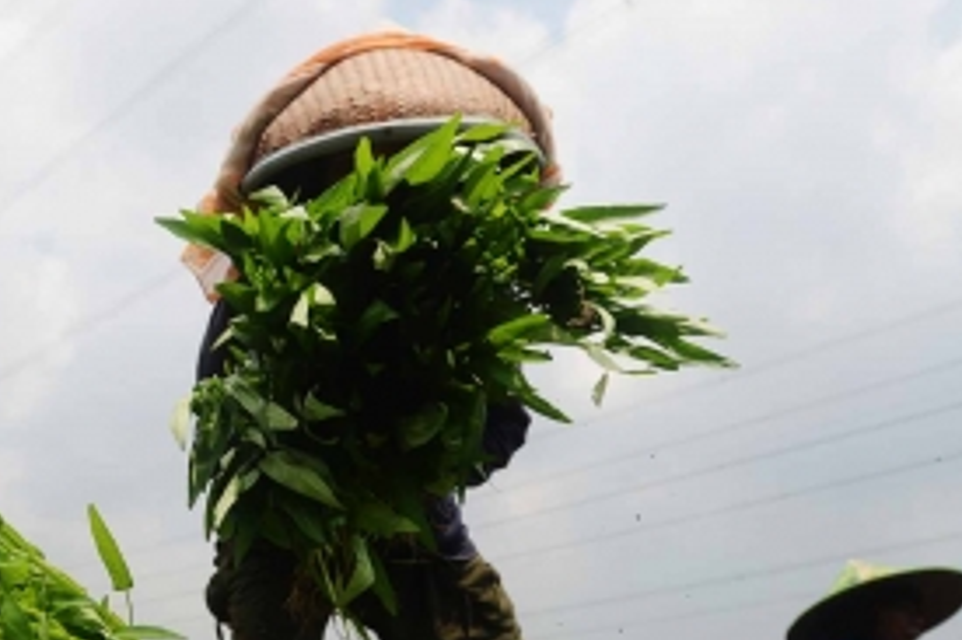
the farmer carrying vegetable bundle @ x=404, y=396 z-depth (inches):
75.6
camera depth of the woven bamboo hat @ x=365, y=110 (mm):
2108
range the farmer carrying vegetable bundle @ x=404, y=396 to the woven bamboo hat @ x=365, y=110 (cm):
49.9
